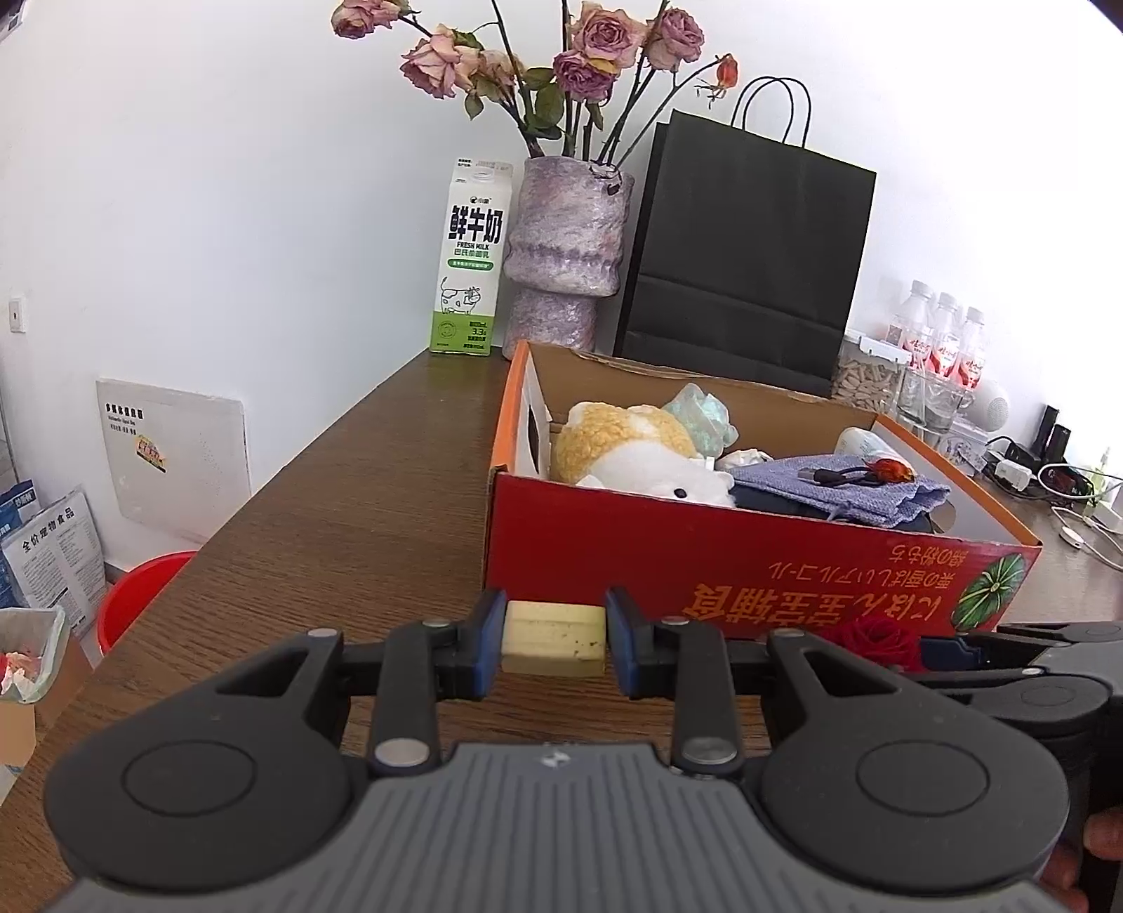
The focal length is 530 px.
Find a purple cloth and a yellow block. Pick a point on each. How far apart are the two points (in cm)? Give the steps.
Purple cloth: at (898, 502), depth ≈ 22.9 cm
Yellow block: at (547, 638), depth ≈ 12.8 cm
Gap across the image ≈ 18.0 cm
Depth gap = 22.9 - 12.8 = 10.1 cm
Straight-line distance = √(gap across the image² + depth gap²) = √(18.0² + 10.1²) = 20.6 cm
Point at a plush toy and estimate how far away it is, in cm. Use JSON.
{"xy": [637, 451], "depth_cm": 27.9}
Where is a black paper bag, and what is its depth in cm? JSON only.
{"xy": [750, 232], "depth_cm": 51.1}
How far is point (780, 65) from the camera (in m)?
0.492
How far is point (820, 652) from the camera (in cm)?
8.5
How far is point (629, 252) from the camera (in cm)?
59.4
